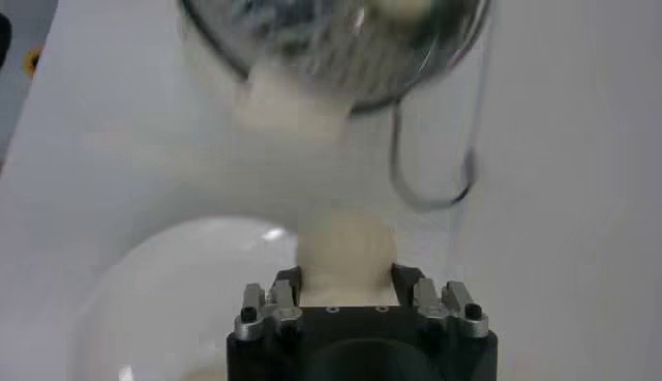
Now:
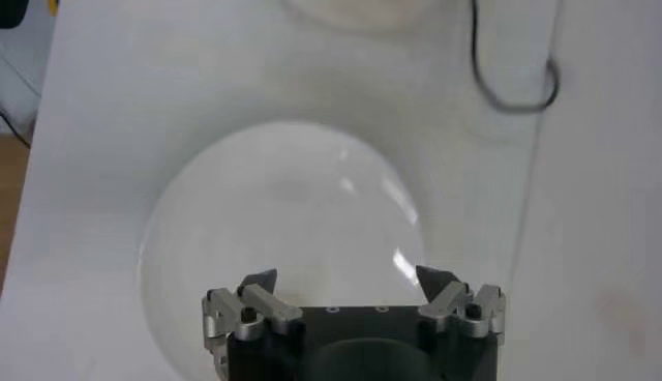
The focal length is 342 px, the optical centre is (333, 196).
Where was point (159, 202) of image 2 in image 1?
[97, 288]
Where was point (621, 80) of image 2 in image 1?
[532, 171]
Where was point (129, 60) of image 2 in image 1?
[81, 160]
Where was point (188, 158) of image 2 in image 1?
[129, 246]
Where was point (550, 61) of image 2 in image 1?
[469, 155]
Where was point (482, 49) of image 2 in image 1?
[407, 146]
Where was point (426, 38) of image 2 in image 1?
[356, 138]
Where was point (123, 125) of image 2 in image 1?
[70, 217]
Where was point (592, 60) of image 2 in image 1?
[506, 154]
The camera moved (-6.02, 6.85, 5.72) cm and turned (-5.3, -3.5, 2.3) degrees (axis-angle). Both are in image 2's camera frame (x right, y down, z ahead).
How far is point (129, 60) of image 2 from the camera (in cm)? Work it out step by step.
Same point in image 1: (81, 160)
Lens distortion: small
Without the rotation = (81, 160) rotated by (5.3, 3.5, -2.3) degrees = (107, 139)
Shift in y = 139 − 60 = 79 px
Pixels from centre = 139 − 196 = -57 px
Depth = (focal length × move down − pixels from centre × move ahead) / shift = (342 × 6.85 − (-57) × 5.72) / 79 = (2342.7 − (-326.04)) / 79 = 2668.74 / 79 = 33.8 cm
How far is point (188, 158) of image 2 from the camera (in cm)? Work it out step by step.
Same point in image 1: (129, 246)
Lens distortion: small
Without the rotation = (129, 246) rotated by (5.3, 3.5, -2.3) degrees = (160, 220)
Shift in y = 220 − 158 = 62 px
Pixels from centre = 220 − 196 = 24 px
Depth = (focal length × move down − pixels from centre × move ahead) / shift = (342 × 6.85 − 24 × 5.72) / 62 = (2342.7 − 137.28) / 62 = 2205.42 / 62 = 35.6 cm
